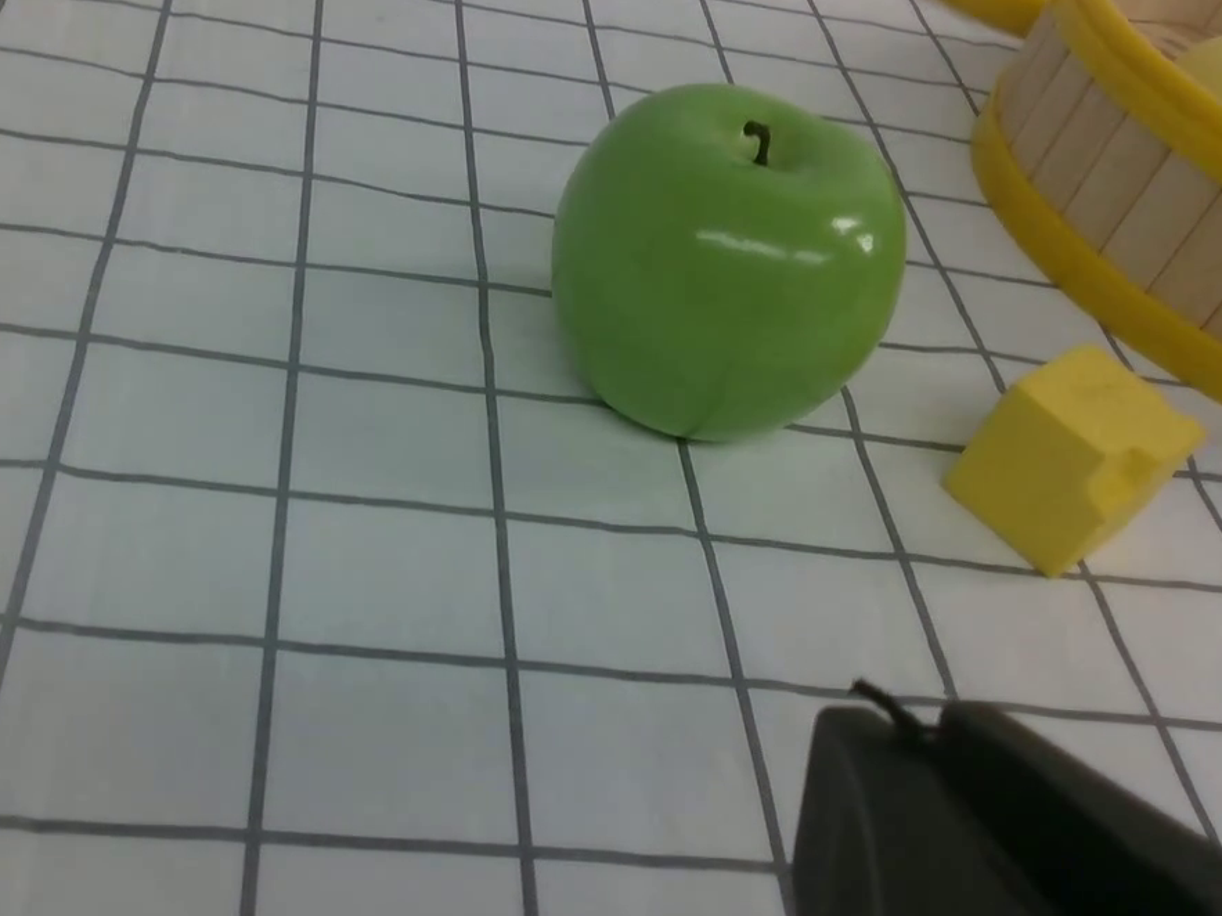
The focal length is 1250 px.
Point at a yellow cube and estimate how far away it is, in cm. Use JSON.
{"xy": [1080, 444], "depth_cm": 28.0}
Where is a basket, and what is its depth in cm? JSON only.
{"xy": [1142, 188], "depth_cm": 35.8}
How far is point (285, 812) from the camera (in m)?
0.22
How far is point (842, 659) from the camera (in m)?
0.27
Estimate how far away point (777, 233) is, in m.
0.26
